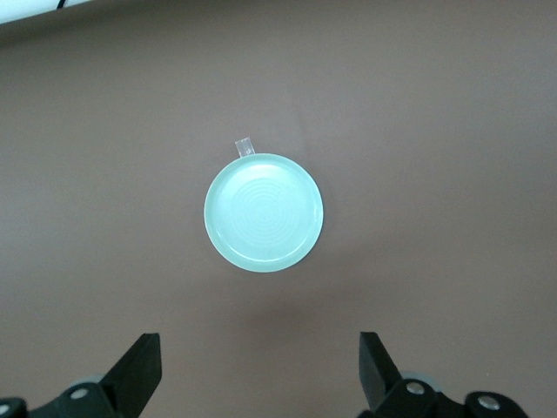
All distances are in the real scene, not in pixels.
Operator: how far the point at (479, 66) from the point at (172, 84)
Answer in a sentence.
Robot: That's roughly 46.9cm.
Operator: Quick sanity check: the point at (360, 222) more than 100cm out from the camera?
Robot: no
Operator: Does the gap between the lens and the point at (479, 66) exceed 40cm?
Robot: yes
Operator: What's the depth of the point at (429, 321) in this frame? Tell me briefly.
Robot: Roughly 53.8cm.
